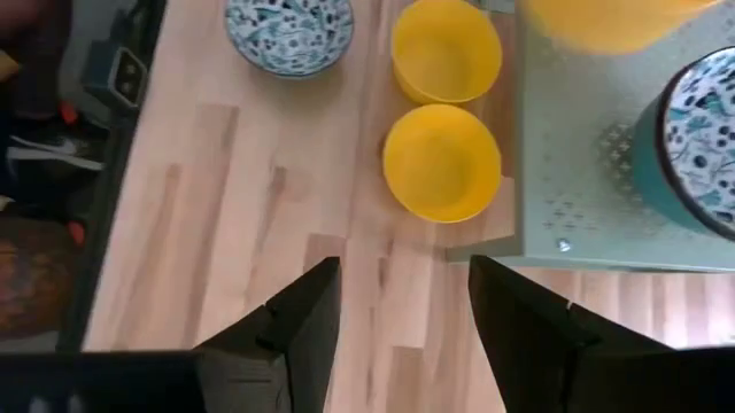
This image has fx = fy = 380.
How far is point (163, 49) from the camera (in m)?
0.39
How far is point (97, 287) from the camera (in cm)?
34.2
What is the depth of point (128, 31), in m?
0.36
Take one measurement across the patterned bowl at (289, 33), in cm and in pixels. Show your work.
Actual span ~ 11.2 cm
Edge pixels: (231, 39), (350, 39)
Apparent span = 350 - 231 = 119 px
